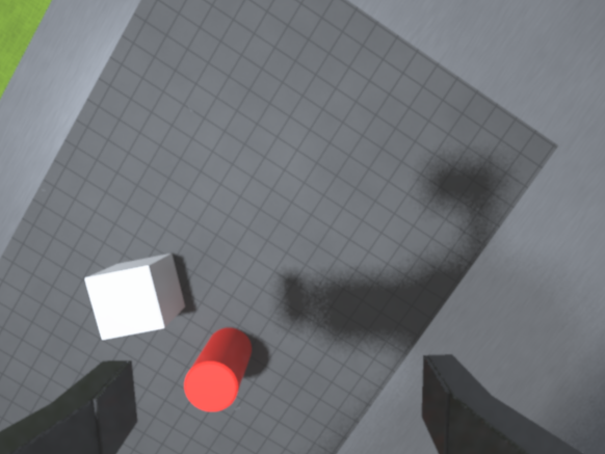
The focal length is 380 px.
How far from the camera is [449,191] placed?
25.5cm

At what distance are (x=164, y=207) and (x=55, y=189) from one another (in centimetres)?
7.5

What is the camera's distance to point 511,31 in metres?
0.24

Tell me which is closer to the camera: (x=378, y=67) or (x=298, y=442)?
(x=378, y=67)

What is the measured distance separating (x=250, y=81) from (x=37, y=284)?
20.4 cm

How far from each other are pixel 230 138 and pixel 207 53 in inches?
2.19

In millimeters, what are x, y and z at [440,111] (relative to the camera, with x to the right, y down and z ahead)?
(90, -76, 248)

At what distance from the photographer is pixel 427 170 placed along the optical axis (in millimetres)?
254

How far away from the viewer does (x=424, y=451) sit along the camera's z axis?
281 mm

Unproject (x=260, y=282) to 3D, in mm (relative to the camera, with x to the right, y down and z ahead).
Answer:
(-29, 38, 267)

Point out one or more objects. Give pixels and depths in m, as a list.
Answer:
- cylinder (218, 370): 0.221 m
- cube (135, 296): 0.230 m

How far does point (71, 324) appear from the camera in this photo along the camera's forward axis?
0.28 meters

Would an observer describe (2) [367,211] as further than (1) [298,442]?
No

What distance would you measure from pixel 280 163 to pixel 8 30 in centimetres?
99.5

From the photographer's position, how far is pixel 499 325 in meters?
0.27

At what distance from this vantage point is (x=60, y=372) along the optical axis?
0.917 feet

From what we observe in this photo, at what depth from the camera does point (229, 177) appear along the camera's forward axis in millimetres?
258
